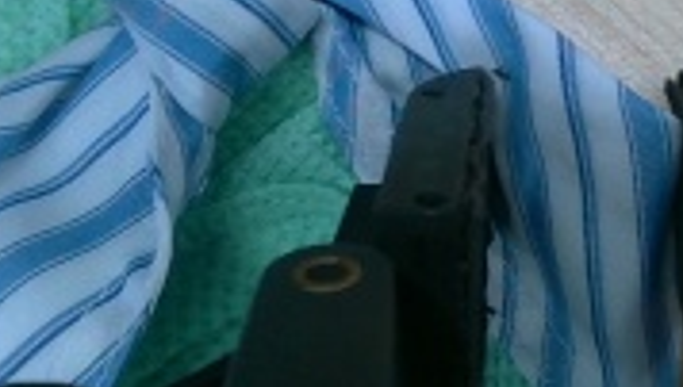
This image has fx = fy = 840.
How far is the spot at pixel [97, 316] from where the picture was taken? No need to be exact. Tell me briefly.
=> Roughly 10 centimeters.
I'd like to know the distance between the spot at pixel [78, 381] and the flat striped strip at pixel [581, 185]. No need to be exact. Tell me briefly. (Use 'NOT_FOUND' if it's out of view.)
=> 5 centimeters or so.
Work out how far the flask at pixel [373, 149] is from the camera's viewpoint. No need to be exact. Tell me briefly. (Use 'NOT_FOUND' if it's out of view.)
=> NOT_FOUND
What's the length of the vector from the spot at pixel [201, 262] to the spot at pixel [650, 339]? No need to be exact. Tell me briefly.
=> ~5 centimeters
